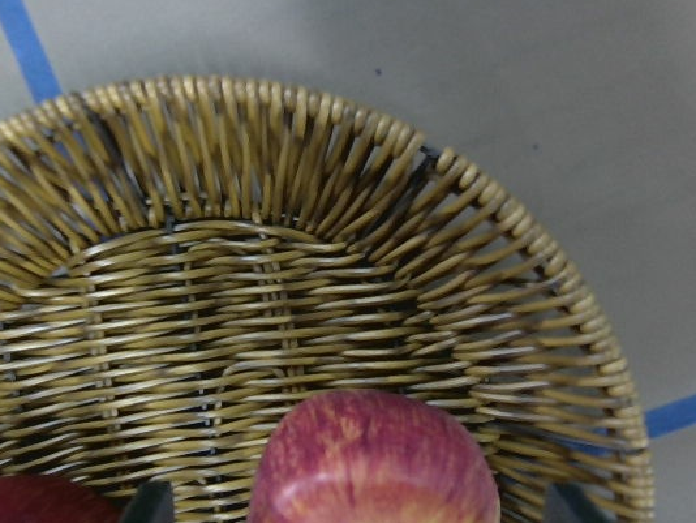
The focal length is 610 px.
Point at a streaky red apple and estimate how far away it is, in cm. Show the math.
Pixel: (378, 509)
Opposite edges: (250, 502), (499, 502)
Span in the image = 499 − 250 = 249 px
Physical span ≈ 6.1 cm
Distance = focal length × physical span ÷ span in the image = 610 × 6.1 ÷ 249 = 14.9 cm
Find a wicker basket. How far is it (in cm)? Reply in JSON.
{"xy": [267, 157], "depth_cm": 16.8}
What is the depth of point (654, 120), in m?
0.185
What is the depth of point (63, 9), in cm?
18.6
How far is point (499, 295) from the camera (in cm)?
17.0
